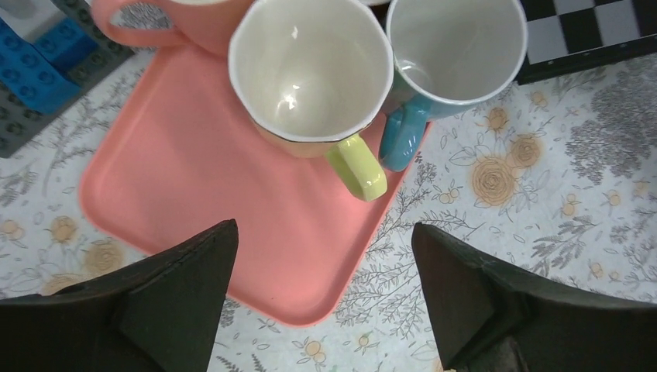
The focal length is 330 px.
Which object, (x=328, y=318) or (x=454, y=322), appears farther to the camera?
(x=328, y=318)

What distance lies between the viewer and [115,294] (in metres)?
0.066

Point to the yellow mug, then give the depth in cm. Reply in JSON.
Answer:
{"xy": [310, 74], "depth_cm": 21.2}

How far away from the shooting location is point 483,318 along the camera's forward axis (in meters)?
0.083

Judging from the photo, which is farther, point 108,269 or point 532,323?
point 108,269

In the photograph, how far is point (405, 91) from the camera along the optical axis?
0.191 m

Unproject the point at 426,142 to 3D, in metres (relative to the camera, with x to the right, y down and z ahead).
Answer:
(0.084, -0.041, 0.291)

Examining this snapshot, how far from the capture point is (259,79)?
189 millimetres

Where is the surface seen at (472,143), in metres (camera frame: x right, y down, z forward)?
(0.127, -0.041, 0.296)

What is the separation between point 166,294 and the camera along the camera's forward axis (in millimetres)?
85

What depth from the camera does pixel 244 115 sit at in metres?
0.274

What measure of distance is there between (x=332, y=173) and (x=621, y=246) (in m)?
0.280

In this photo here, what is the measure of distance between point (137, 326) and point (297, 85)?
0.175 m

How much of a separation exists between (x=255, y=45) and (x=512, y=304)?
16.5 cm

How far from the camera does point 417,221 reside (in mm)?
289

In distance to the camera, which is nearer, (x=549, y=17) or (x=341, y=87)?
(x=341, y=87)

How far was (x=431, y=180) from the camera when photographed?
29.1 centimetres

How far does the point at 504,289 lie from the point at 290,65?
6.92 inches
